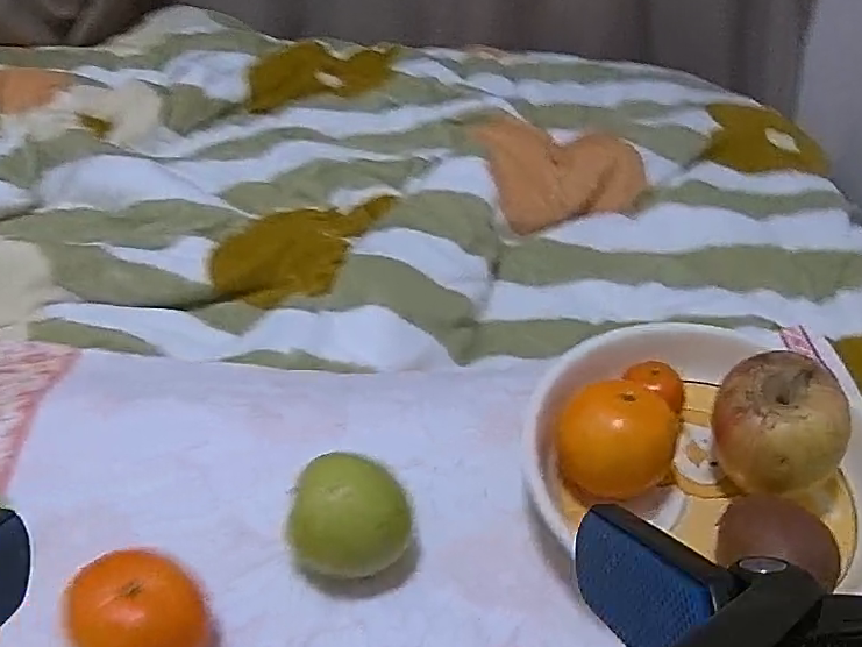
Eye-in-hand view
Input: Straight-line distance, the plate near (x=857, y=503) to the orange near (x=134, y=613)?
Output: roughly 35.5 cm
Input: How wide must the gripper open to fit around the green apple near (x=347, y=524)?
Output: roughly 5.2 cm
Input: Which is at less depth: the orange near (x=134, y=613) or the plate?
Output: the orange
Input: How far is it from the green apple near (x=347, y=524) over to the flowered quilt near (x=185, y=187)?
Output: roughly 69.0 cm
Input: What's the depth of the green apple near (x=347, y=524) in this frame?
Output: roughly 35.3 cm
